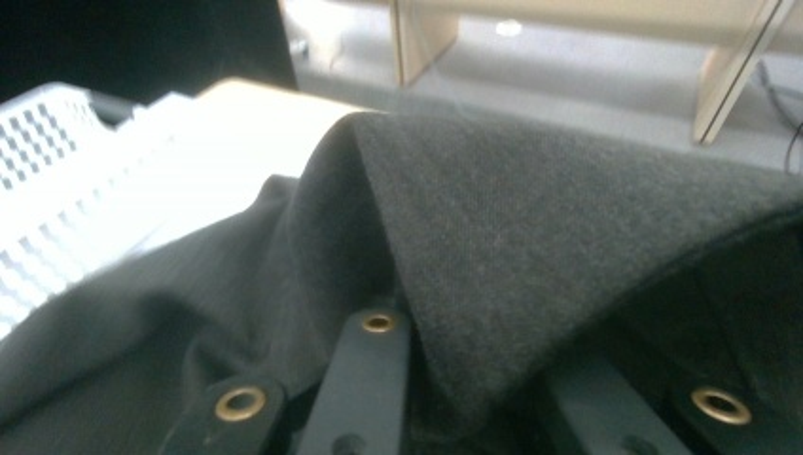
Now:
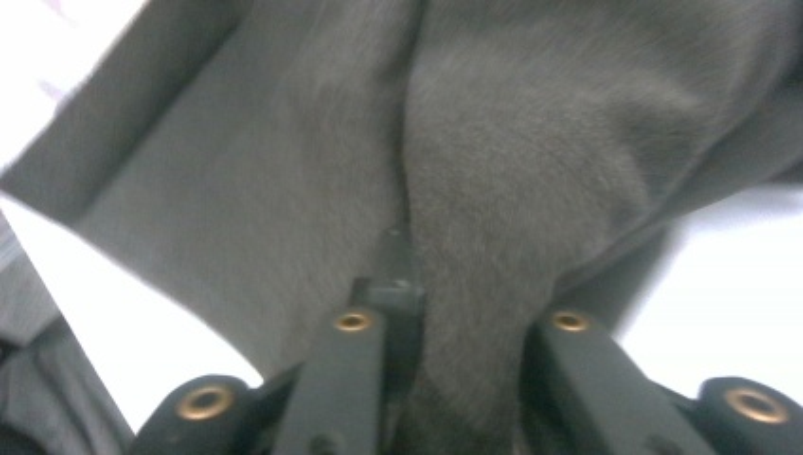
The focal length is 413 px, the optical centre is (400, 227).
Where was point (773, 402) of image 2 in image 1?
on the gripper
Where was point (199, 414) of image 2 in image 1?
on the gripper
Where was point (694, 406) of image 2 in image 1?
on the gripper
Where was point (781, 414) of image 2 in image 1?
on the gripper
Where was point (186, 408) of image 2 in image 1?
on the gripper
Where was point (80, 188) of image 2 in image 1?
out of view
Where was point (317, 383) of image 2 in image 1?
on the gripper
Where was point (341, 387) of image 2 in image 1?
on the gripper
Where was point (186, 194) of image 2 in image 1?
out of view
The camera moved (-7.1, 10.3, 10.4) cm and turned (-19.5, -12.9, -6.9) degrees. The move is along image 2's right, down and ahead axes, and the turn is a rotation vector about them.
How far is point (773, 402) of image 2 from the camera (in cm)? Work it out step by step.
In image 1: it moves with the camera, so can't triangulate
Estimated depth: about 5.4 cm
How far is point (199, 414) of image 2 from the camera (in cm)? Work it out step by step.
In image 1: it moves with the camera, so can't triangulate
Estimated depth: about 5.4 cm
